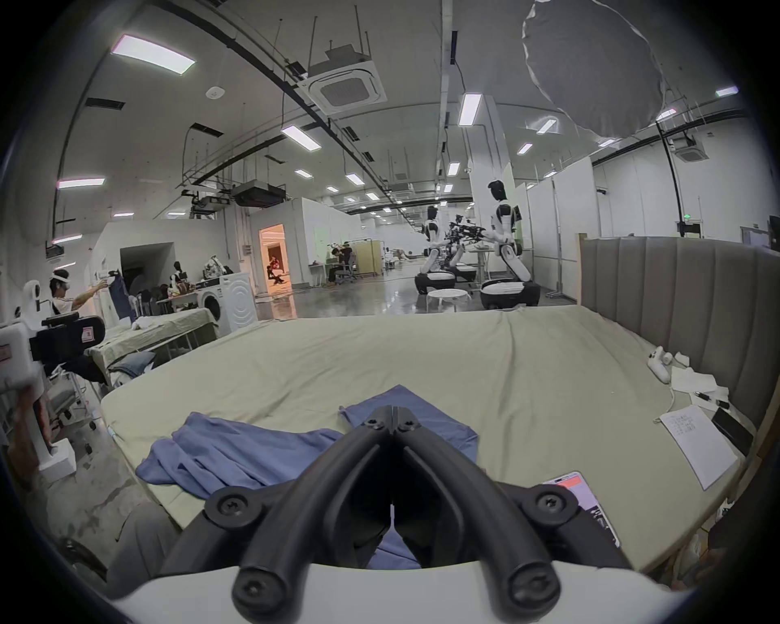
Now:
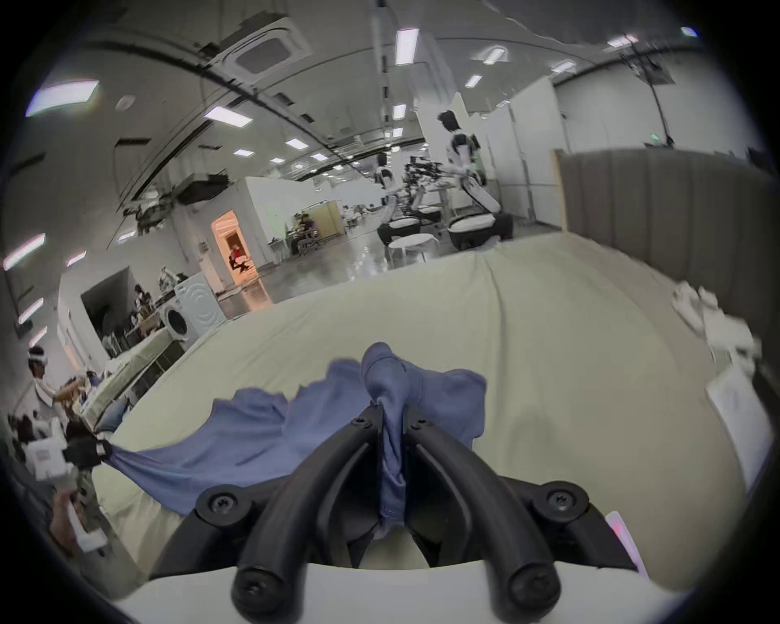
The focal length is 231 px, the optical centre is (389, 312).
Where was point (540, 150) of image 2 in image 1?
[573, 228]
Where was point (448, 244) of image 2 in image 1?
[478, 304]
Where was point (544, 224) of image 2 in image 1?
[568, 297]
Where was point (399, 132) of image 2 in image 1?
[449, 188]
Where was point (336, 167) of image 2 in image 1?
[386, 209]
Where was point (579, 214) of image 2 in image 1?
[591, 291]
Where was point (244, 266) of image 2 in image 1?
[279, 279]
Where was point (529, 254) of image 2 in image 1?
[543, 318]
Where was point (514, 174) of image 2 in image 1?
[549, 247]
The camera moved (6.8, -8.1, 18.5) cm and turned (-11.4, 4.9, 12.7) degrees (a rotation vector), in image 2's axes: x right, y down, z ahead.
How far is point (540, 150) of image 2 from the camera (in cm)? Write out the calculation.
In image 1: (573, 228)
Lens distortion: too large to triangulate
Depth by eye ≈ 187.9 cm
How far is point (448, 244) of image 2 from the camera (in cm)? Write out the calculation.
In image 1: (478, 304)
Lens distortion: small
Corrected for the turn = (478, 304) rotated by (11.4, -4.9, -12.7) degrees = (450, 241)
Disparity in y = 241 - 244 = -3 px, too small to triangulate
Depth by eye ≈ 285.8 cm
